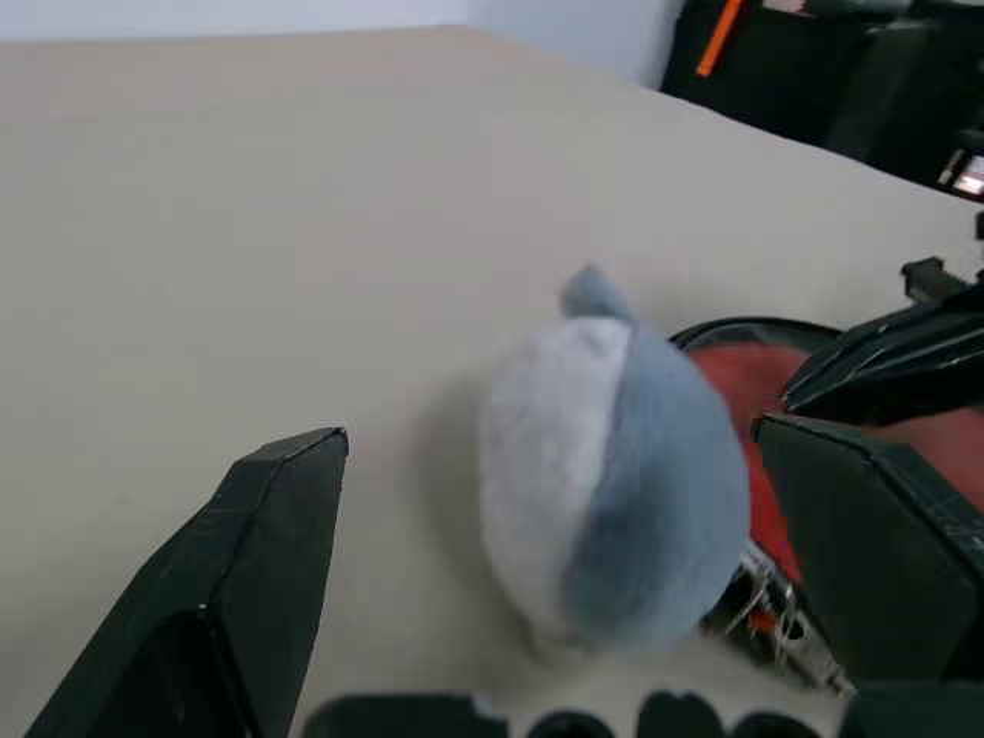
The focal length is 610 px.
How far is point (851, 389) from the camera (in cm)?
16.6
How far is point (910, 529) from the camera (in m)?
0.068
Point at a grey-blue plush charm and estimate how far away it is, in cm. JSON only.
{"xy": [617, 514], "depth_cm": 11.6}
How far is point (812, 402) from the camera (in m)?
0.168
